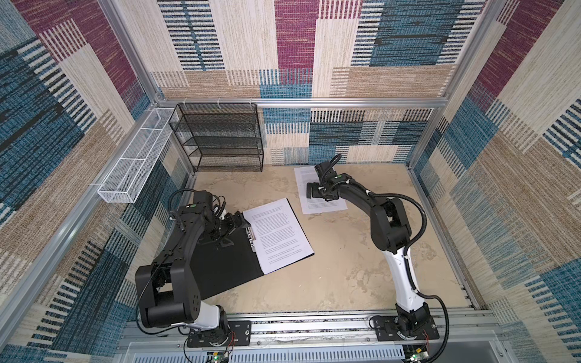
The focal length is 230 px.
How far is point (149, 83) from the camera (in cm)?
87.9
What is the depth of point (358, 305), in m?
0.80
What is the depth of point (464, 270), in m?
0.91
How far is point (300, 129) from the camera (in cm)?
109.8
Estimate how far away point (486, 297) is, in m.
0.80
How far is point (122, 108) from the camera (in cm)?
78.0
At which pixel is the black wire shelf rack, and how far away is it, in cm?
(215, 137), 112.3 cm
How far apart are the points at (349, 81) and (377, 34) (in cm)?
17.7
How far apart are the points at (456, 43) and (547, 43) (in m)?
0.28
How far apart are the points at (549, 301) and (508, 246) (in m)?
0.16
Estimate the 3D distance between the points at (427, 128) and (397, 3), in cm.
55.1
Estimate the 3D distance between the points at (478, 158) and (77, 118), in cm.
125.4
